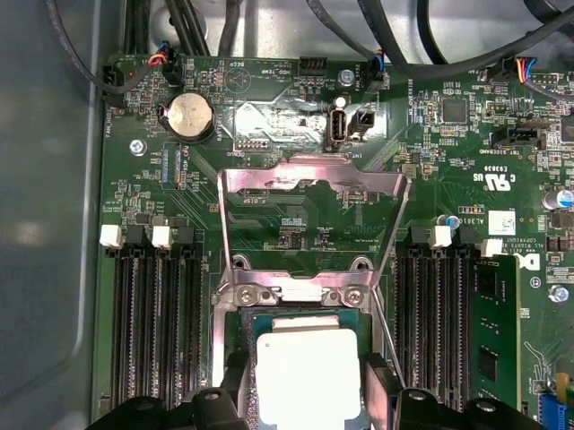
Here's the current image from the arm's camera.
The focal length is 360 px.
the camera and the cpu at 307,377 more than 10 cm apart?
yes
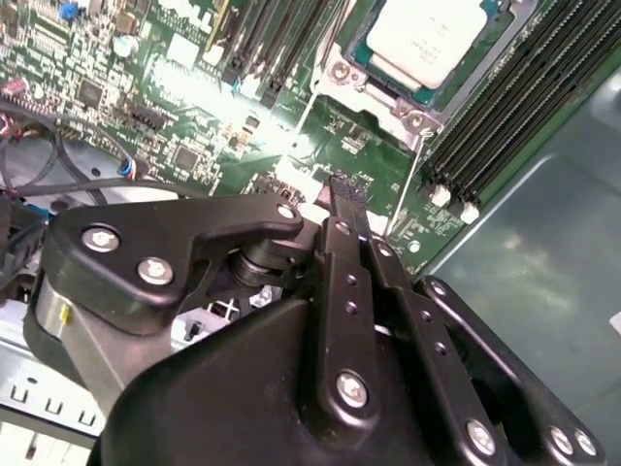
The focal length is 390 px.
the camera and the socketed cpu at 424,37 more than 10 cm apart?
yes
